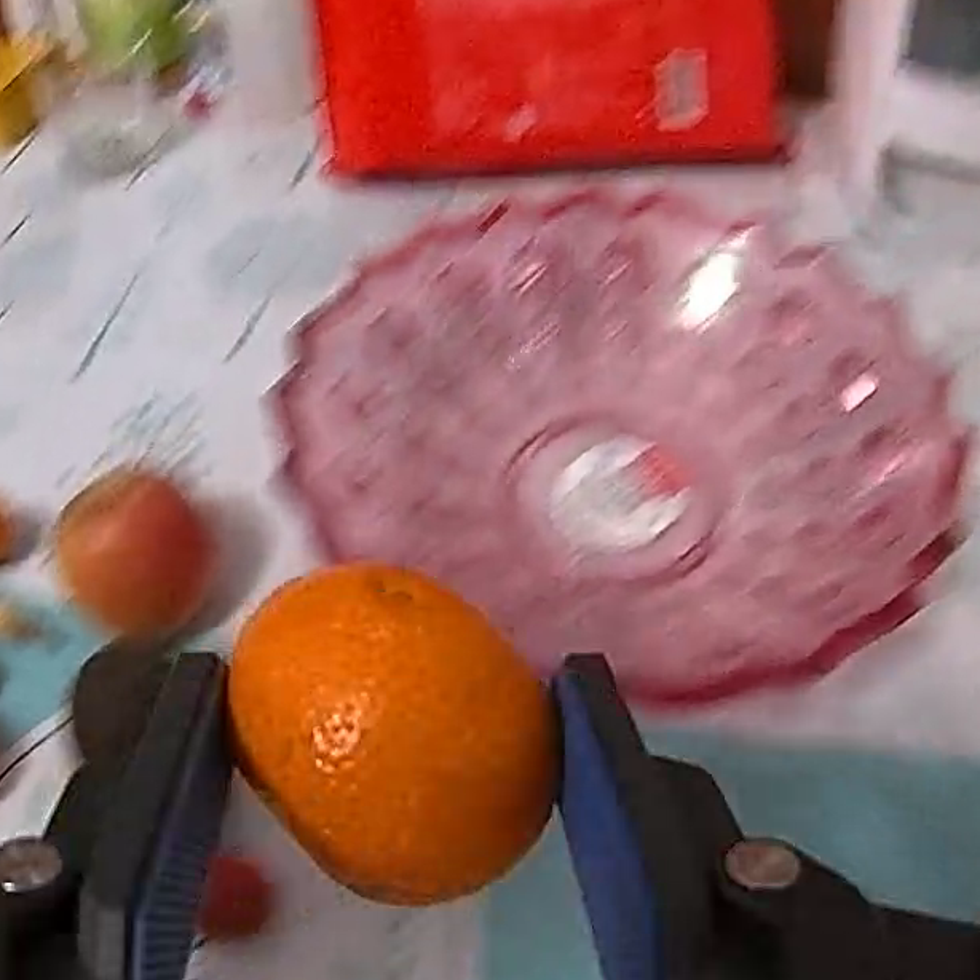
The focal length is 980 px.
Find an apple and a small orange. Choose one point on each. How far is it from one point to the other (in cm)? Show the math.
Apple: at (133, 546), depth ≈ 35.8 cm
Small orange: at (390, 725), depth ≈ 9.7 cm
Offset across the image ≈ 9.8 cm
Depth offset = 35.8 - 9.7 = 26.1 cm
Straight-line distance = sqrt(offset across the image^2 + depth offset^2) = sqrt(9.8^2 + 26.1^2) = 27.9 cm
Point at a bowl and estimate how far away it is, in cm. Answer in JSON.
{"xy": [647, 430], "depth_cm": 43.9}
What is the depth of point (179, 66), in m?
0.715
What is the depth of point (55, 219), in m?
0.611
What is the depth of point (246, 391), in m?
0.483
